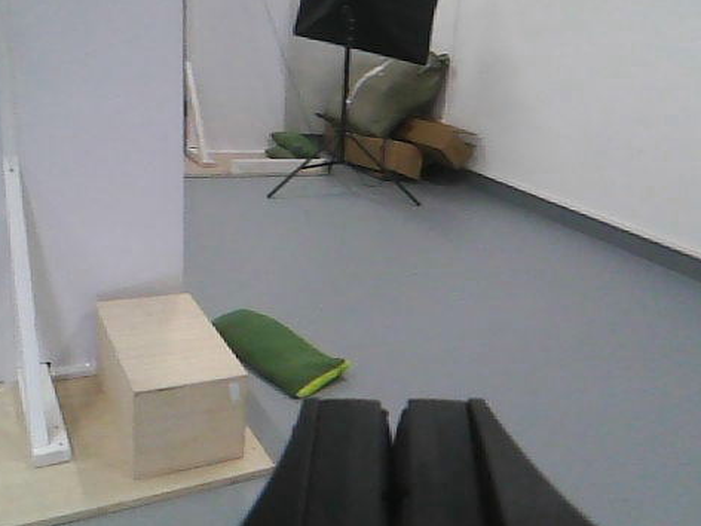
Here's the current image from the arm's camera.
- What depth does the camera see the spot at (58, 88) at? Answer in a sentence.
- I'd estimate 1.79 metres.
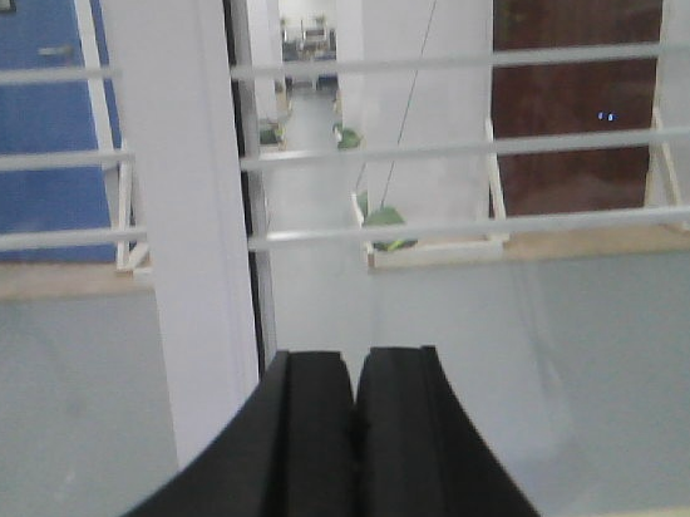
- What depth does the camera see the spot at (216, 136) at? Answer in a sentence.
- I'd estimate 0.48 metres.
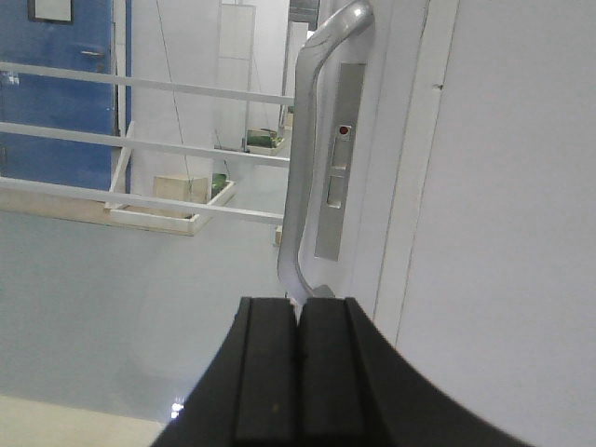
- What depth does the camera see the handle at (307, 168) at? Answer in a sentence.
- I'd estimate 0.48 metres.
